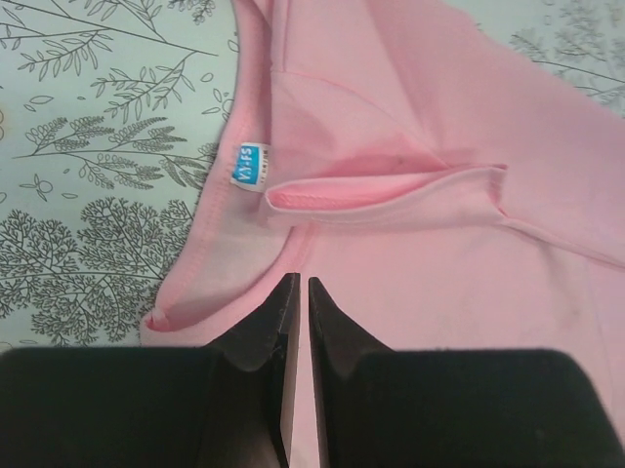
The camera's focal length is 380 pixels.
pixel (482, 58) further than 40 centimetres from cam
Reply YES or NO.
NO.

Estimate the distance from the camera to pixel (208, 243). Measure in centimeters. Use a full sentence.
The distance between the camera and pixel (208, 243) comes out to 21.1 centimetres.

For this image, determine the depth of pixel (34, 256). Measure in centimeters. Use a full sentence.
Pixel (34, 256) has a depth from the camera of 18.6 centimetres.

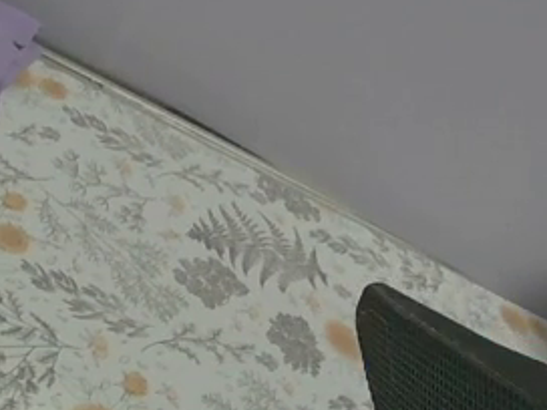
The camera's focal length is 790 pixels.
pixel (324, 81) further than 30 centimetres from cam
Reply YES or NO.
YES.

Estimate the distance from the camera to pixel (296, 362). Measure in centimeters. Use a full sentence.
The distance between the camera and pixel (296, 362) comes out to 67.3 centimetres.

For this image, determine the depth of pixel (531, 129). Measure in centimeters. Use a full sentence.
Pixel (531, 129) has a depth from the camera of 85.9 centimetres.

